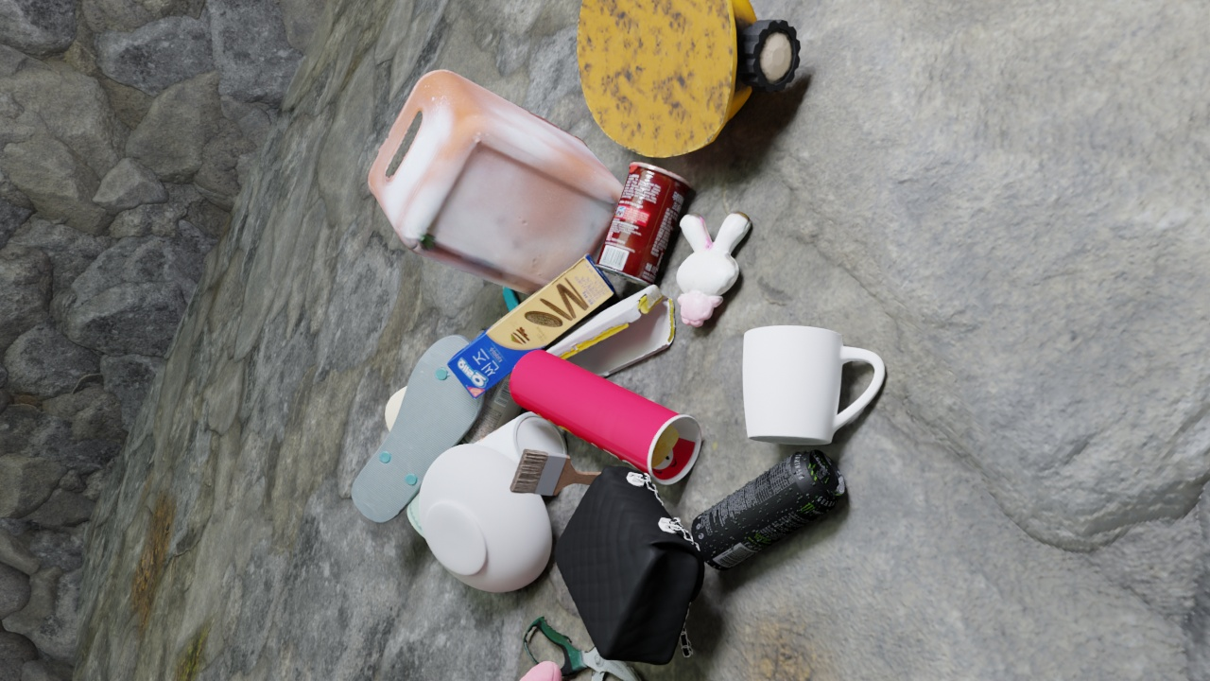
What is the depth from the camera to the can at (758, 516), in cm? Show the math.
Edge pixels: (700, 551), (837, 467)
Actual size across the view: about 13.3 cm
Size in the image = sqrt((837 - 700)^2 + (551 - 467)^2) = 161 px
Focal length: about 870 px
Distance from the camera = focal length * actual size / size in the image = 870 * 13.3 / 161 = 71.9 cm
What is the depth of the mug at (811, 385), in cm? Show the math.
Edge pixels: (742, 377), (885, 377)
Actual size across the view: about 11.7 cm
Size in the image = 885 - 742 = 143 px
Distance from the camera = focal length * actual size / size in the image = 870 * 11.7 / 143 = 71.2 cm
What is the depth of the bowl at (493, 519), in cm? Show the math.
Edge pixels: (484, 447), (484, 591)
Actual size across the view: about 16.1 cm
Size in the image = 591 - 447 = 144 px
Distance from the camera = focal length * actual size / size in the image = 870 * 16.1 / 144 = 97.3 cm
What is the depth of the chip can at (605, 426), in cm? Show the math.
Edge pixels: (513, 369), (696, 461)
Actual size across the view: about 20.9 cm
Size in the image = sqrt((696 - 513)^2 + (461 - 369)^2) = 205 px
Distance from the camera = focal length * actual size / size in the image = 870 * 20.9 / 205 = 88.7 cm
